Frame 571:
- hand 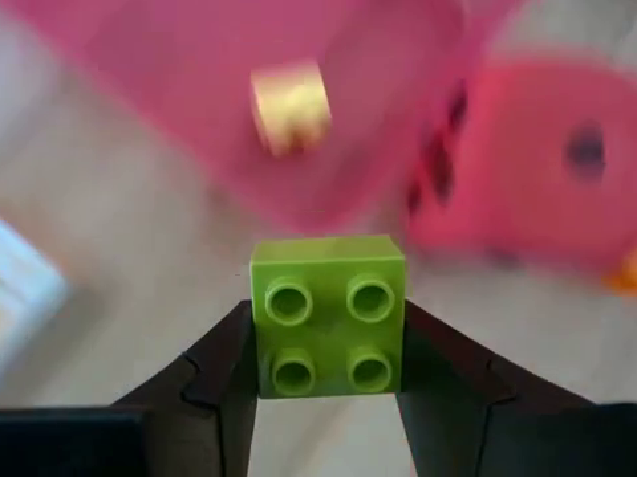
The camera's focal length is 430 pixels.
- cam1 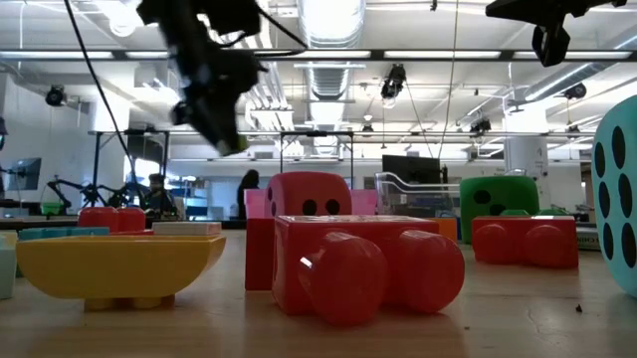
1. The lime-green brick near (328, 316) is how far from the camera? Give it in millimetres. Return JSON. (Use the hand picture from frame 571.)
{"answer_mm": 89}
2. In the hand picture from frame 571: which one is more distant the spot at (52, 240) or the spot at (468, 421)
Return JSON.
{"answer": "spot at (52, 240)"}
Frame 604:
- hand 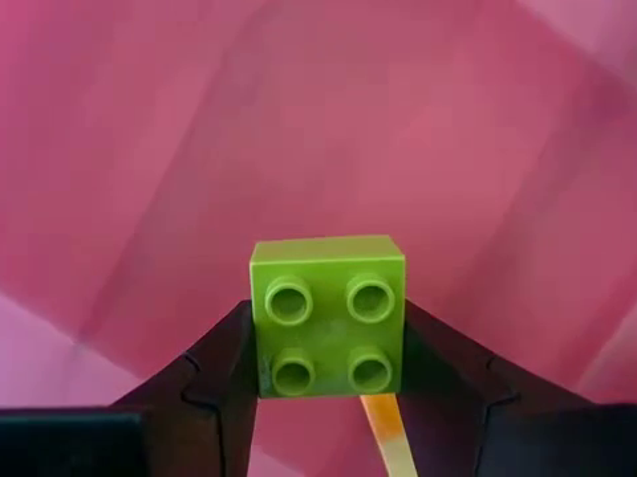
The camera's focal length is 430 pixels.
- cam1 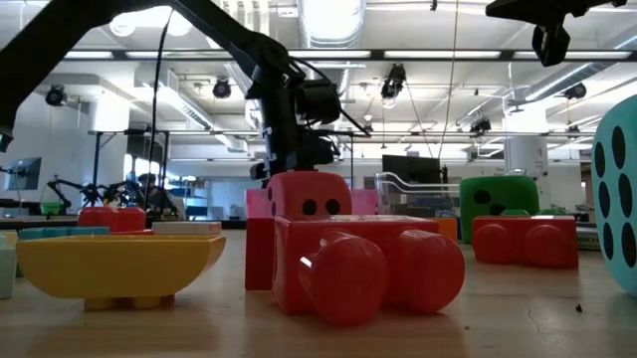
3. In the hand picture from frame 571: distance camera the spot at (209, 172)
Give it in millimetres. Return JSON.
{"answer_mm": 221}
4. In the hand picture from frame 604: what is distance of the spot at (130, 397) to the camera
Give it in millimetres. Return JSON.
{"answer_mm": 60}
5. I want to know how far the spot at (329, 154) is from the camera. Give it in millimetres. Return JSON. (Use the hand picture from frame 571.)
{"answer_mm": 232}
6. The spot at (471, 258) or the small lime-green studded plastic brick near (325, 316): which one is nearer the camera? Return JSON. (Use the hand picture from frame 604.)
{"answer": "small lime-green studded plastic brick near (325, 316)"}
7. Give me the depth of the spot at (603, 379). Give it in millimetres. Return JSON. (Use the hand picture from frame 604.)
{"answer_mm": 152}
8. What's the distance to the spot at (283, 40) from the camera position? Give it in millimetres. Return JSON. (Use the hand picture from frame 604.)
{"answer_mm": 131}
